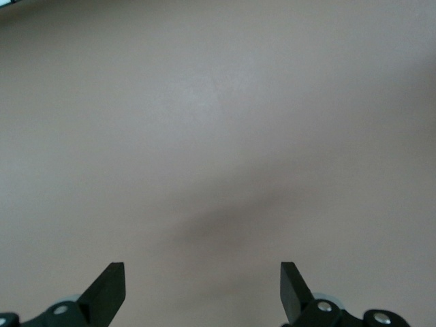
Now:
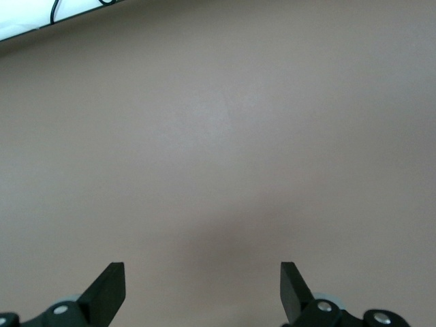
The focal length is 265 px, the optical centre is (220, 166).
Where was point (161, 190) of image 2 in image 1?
[151, 183]
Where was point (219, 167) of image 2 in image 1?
[211, 156]
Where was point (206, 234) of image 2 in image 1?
[201, 225]
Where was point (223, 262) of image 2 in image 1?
[220, 252]
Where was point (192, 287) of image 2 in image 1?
[189, 278]
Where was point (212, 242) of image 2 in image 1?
[208, 233]
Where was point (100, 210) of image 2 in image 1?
[88, 207]
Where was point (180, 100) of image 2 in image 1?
[165, 86]
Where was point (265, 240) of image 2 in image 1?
[261, 229]
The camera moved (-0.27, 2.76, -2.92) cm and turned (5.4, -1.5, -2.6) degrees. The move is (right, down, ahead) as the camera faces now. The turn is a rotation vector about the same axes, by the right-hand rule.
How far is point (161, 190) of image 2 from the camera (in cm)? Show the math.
Same point in image 1: (151, 183)
Lens distortion: small
With the camera's turn undone = (151, 183) rotated by (-5.4, 1.5, 2.6) degrees = (156, 205)
Disparity in y = 205 − 190 = 15 px
Pixels from centre = 205 − 166 = 39 px
Depth = (focal length × move down − pixels from centre × move ahead) / disparity = (265 × 2.76 − 39 × (-2.92)) / 15 = (731.4 − (-113.88)) / 15 = 845.28 / 15 = 56.4 cm
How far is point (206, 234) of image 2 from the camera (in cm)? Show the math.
Same point in image 1: (201, 225)
Lens distortion: small
With the camera's turn undone = (201, 225) rotated by (-5.4, 1.5, 2.6) degrees = (204, 251)
Disparity in y = 251 − 234 = 17 px
Pixels from centre = 251 − 166 = 85 px
Depth = (focal length × move down − pixels from centre × move ahead) / disparity = (265 × 2.76 − 85 × (-2.92)) / 17 = (731.4 − (-248.2)) / 17 = 979.6 / 17 = 57.6 cm
